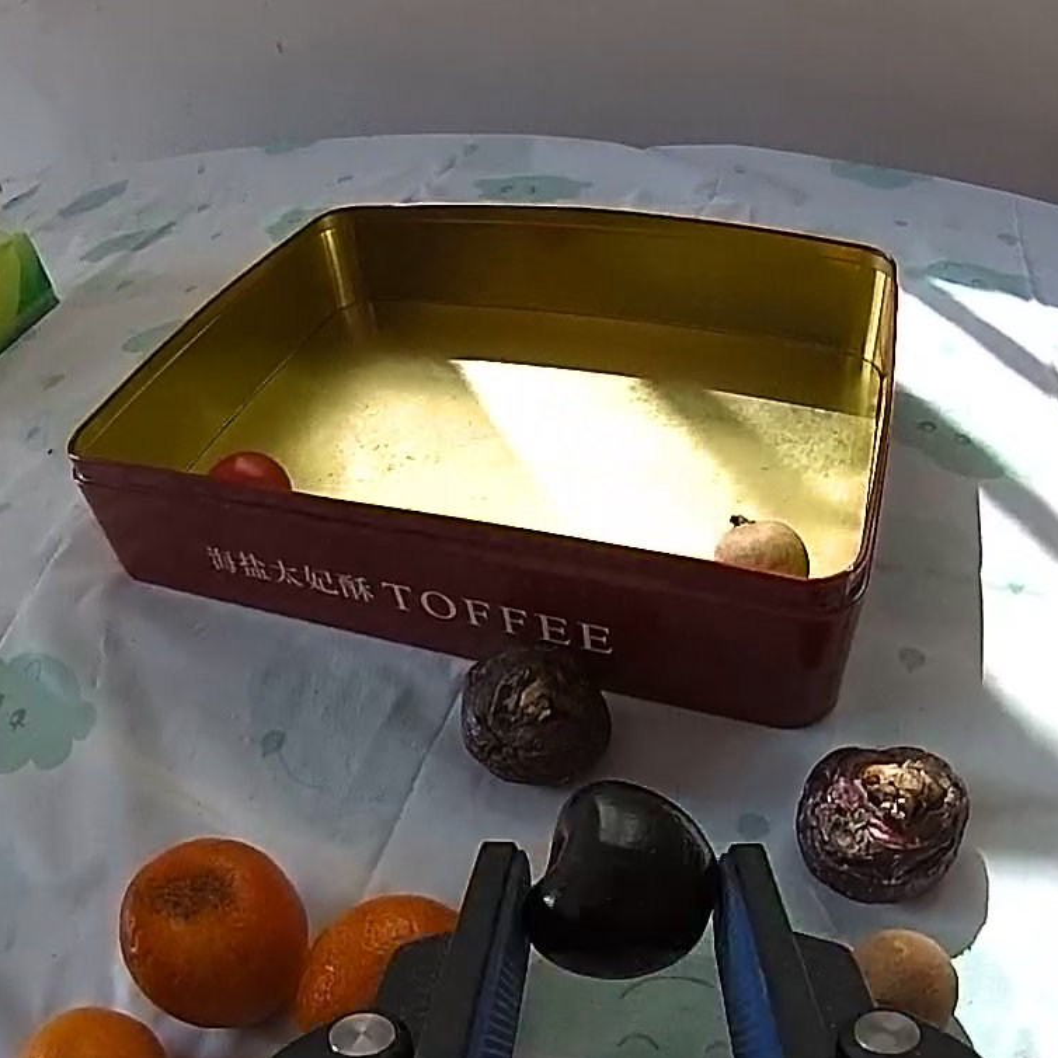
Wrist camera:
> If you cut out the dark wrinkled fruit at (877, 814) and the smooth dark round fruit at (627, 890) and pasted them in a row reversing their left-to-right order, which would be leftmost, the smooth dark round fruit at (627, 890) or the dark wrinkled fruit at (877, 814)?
the dark wrinkled fruit
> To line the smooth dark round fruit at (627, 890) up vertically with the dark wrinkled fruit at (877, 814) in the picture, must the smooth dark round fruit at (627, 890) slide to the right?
yes
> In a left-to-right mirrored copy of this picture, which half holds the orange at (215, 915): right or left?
right
